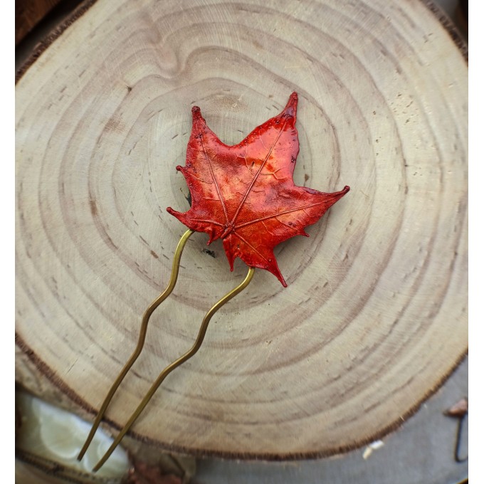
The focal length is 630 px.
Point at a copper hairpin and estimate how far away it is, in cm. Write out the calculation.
Pixel: (237, 218)
Endpoints: (95, 468), (297, 95)
Span in the image = √((297 − 95)² + (468 − 95)²) = 424 px
True span ≈ 14.1 cm
Distance = focal length × true span ÷ span in the image = 630 × 14.1 ÷ 424 = 21.0 cm
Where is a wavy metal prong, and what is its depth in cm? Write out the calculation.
Pixel: (139, 339)
Endpoints: (80, 458), (191, 230)
Span in the image = √((191 − 80)² + (458 − 230)²) = 254 px
True span ≈ 8.7 cm
Distance = focal length × true span ÷ span in the image = 630 × 8.7 ÷ 254 = 21.6 cm
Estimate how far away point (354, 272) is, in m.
0.217
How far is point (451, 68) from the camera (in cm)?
20.9
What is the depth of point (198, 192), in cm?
21.2
